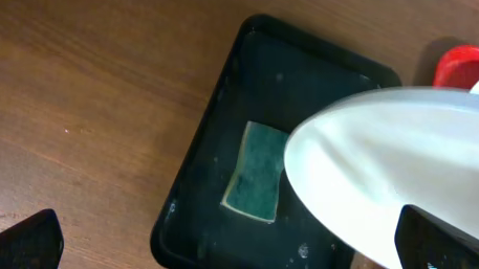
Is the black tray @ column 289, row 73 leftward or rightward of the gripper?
The answer is right.

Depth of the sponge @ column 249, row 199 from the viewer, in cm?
Around 35.9cm.

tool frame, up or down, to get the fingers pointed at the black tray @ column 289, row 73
Move the gripper down.

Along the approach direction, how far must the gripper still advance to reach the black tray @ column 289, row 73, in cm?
30.1cm along the approach axis.

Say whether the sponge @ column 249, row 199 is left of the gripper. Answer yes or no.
no

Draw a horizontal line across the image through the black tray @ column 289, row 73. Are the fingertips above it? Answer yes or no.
No.

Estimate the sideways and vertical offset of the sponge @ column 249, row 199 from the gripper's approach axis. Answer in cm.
You'd move 2.0cm to the right and 17.4cm down.

